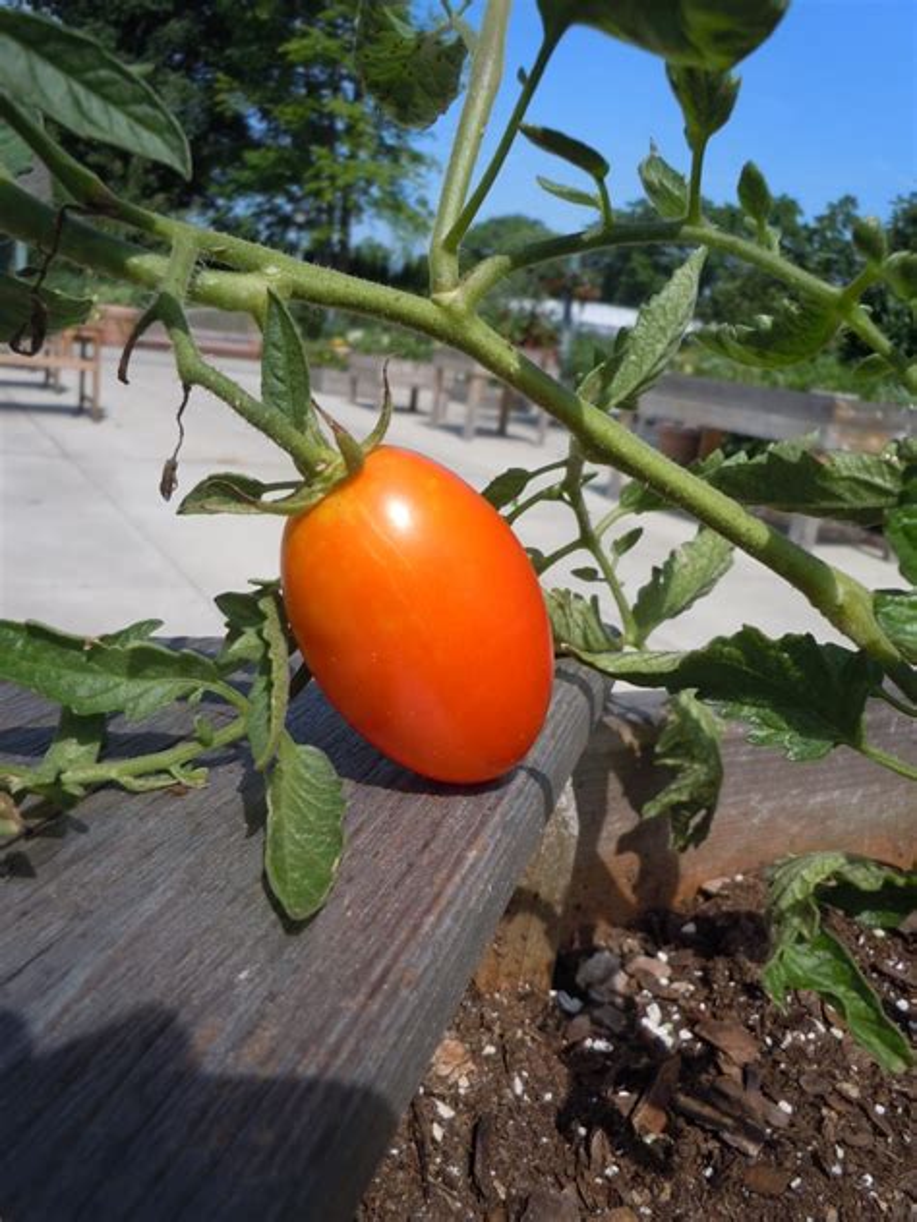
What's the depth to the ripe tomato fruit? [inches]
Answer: 14 inches from the camera.
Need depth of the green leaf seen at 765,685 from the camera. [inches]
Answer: Looks like 15 inches.
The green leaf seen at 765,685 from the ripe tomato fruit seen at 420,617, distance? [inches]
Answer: Somewhere around 3 inches.
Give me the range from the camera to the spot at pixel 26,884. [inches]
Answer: The spot at pixel 26,884 sits about 13 inches away.
